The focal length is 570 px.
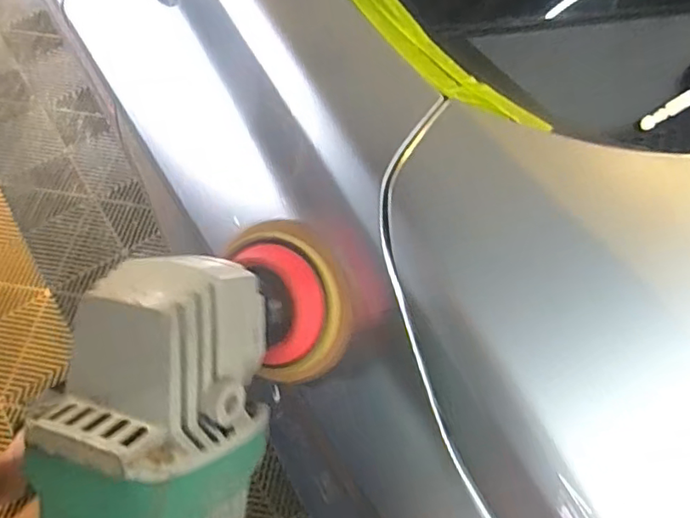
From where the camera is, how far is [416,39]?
315 millimetres

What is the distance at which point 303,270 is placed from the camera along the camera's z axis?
1.132 feet

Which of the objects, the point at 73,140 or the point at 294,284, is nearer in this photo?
the point at 294,284

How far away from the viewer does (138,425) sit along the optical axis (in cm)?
24.0

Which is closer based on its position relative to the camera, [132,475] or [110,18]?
[132,475]

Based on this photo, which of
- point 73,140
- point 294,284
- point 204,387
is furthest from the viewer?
point 73,140

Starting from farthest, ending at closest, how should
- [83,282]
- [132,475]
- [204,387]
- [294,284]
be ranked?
[83,282] → [294,284] → [204,387] → [132,475]

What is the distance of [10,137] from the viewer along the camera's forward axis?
5.311 feet

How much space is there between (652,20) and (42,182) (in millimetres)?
1552

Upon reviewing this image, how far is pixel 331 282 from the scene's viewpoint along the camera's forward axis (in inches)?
13.55

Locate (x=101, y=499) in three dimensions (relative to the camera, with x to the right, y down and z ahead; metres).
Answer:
(-0.098, 0.098, 0.236)

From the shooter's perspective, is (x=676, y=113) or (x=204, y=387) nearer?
(x=204, y=387)

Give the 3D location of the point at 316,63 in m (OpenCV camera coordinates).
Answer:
(-0.018, -0.127, 0.370)

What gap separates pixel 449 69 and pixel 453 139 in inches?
1.55

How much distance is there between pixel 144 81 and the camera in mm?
1258

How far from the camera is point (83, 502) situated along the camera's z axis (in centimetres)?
24.0

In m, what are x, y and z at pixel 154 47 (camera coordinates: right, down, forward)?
(-0.394, -0.438, 1.200)

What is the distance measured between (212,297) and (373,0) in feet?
0.63

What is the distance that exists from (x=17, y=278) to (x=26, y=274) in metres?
0.02

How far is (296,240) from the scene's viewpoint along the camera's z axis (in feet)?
1.15

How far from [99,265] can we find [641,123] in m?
1.39

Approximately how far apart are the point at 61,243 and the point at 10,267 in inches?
5.15

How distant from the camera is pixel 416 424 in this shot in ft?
1.22
